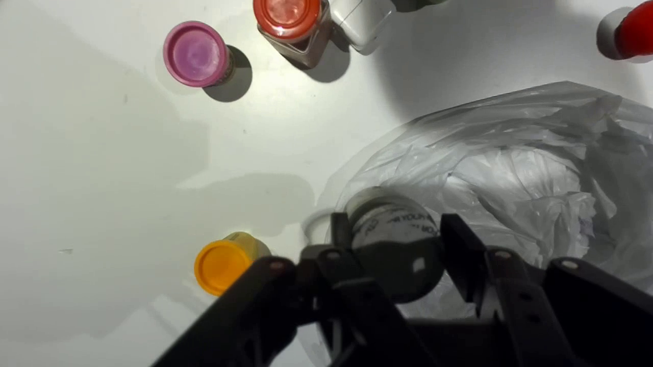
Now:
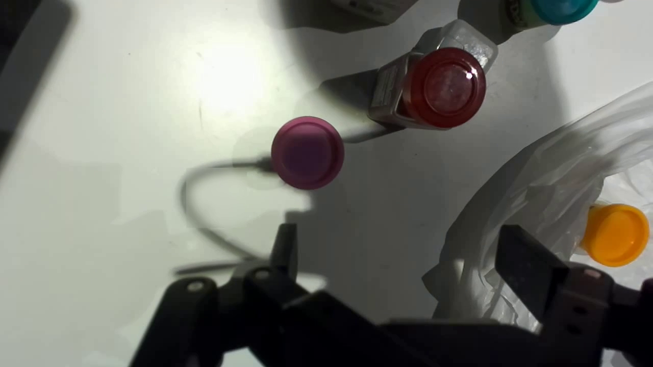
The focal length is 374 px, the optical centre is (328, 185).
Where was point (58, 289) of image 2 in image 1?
[2, 135]
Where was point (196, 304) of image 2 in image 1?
on the gripper
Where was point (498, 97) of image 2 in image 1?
[402, 60]
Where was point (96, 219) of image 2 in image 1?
[42, 85]
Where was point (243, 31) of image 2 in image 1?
out of view
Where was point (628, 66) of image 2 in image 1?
[537, 60]
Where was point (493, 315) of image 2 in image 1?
hidden
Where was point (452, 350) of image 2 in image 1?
on the gripper
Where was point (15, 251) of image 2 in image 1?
out of view
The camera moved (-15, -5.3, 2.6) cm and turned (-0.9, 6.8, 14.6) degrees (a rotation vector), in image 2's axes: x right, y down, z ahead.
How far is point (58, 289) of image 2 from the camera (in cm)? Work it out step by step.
In image 1: (2, 135)
Lens distortion: small
Corrected for the turn = (2, 135) rotated by (0.9, -6.8, -14.6) degrees = (-89, 223)
Parallax in x = -89 − 58 = -147 px
Pixels from centre = -89 − 328 = -417 px
Depth = (focal length × move right − pixels from centre × move ahead) / parallax = (374 × (-15) − (-417) × 2.6) / (-147) = (-5610 − (-1084.2)) / (-147) = -4525.8 / (-147) = 30.8 cm
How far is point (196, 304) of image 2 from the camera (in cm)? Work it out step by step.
In image 1: it moves with the camera, so can't triangulate
Depth ≈ 9.9 cm
